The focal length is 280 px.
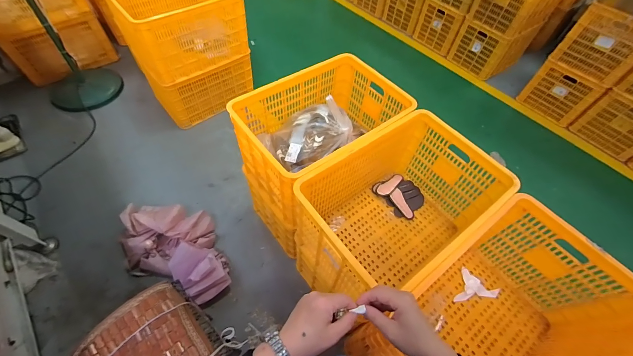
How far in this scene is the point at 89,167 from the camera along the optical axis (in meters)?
1.627

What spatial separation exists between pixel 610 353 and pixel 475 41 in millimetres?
2382

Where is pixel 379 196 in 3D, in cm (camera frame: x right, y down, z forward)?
(27.6, 8.0, 122.5)

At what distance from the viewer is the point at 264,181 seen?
1117 mm

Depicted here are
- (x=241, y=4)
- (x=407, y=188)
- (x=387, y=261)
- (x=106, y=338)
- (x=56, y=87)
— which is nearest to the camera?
(x=106, y=338)

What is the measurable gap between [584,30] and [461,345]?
2.302m

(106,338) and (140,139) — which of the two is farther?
(140,139)

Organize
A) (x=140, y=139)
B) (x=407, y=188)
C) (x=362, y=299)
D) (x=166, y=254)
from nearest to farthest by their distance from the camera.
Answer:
(x=362, y=299) < (x=407, y=188) < (x=166, y=254) < (x=140, y=139)

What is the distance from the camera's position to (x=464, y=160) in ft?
3.250

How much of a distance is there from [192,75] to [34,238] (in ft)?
3.683

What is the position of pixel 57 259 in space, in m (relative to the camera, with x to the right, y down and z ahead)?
(-1.254, 0.395, 1.345)

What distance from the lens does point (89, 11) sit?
2001mm

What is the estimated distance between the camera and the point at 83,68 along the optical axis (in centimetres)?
204.1

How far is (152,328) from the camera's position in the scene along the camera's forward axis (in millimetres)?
698

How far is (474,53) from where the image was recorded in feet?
7.873

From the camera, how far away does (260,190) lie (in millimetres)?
1198

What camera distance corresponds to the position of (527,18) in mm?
2093

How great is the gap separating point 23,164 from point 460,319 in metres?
2.465

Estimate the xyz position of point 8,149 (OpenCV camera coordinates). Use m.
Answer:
(-1.843, -0.172, 1.661)

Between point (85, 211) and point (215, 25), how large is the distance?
4.087 feet

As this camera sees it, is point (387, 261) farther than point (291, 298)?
No

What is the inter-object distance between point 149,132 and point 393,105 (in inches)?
60.45

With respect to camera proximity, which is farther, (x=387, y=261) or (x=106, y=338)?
(x=387, y=261)
